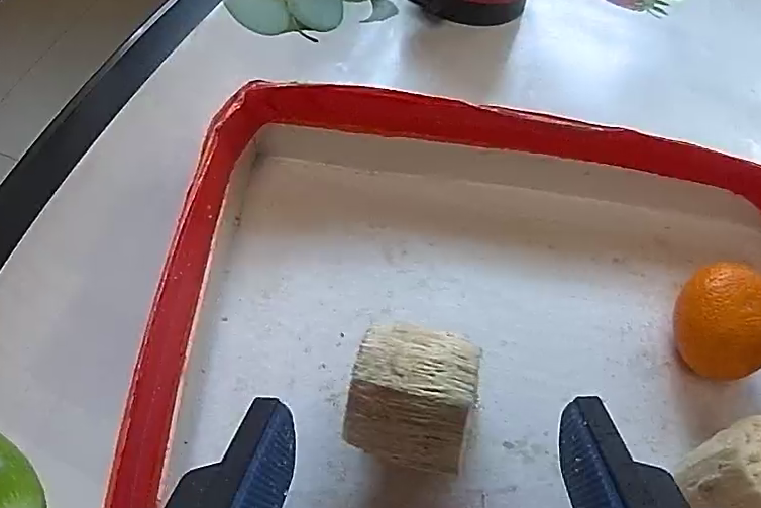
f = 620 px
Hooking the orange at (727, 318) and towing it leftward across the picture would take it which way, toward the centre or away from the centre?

Toward the centre.

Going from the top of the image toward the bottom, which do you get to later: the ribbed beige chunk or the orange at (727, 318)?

The ribbed beige chunk.

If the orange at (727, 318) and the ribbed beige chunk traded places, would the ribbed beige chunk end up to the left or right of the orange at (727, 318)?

Right.

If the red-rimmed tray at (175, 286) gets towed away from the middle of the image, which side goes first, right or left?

Left.

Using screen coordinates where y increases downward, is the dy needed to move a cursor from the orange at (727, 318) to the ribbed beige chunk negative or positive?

Positive.

